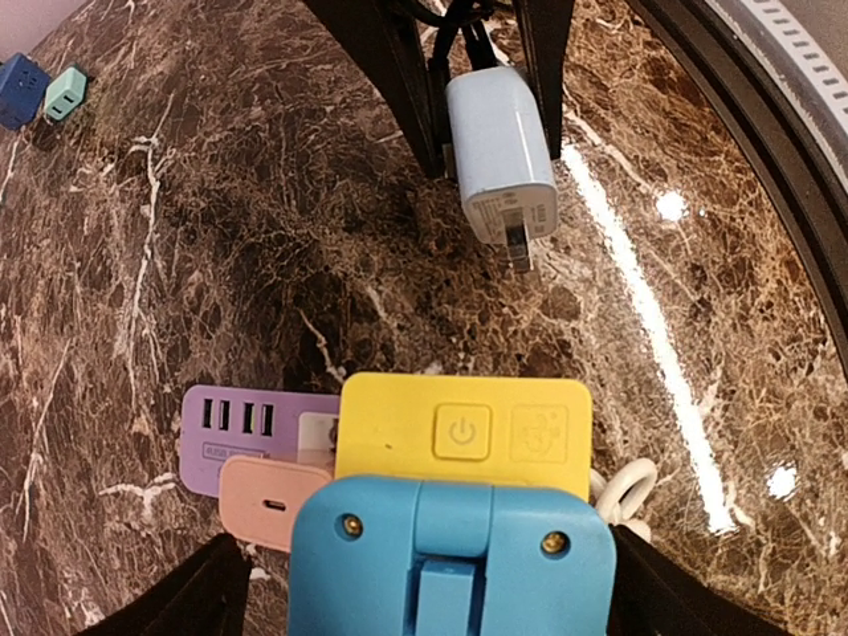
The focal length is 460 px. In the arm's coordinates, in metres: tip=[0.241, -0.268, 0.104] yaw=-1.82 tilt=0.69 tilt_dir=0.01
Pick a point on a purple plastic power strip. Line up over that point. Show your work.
Purple plastic power strip: pixel (274, 424)
Spot straight below the gripper: (424, 561)
Error right in the image ≈ -0.073 m
Error up in the image ≈ 0.032 m
Image right, in the arm's axes = (cos(yaw), sin(yaw)) = (cos(-1.82), sin(-1.82)) = (-0.247, -0.969)
Image up, in the arm's axes = (-sin(yaw), cos(yaw)) = (0.969, -0.247)
Move = error right × image right + error up × image up = -0.073 × (-0.247, -0.969) + 0.032 × (0.969, -0.247) = (0.049, 0.063) m
Target = tip + move = (0.241, -0.268) + (0.049, 0.063) = (0.290, -0.205) m
Length of the move = √(0.049² + 0.063²) = 0.080 m
Lined up before moving (within 0.02 m)? 0.080 ≥ 0.02, so no
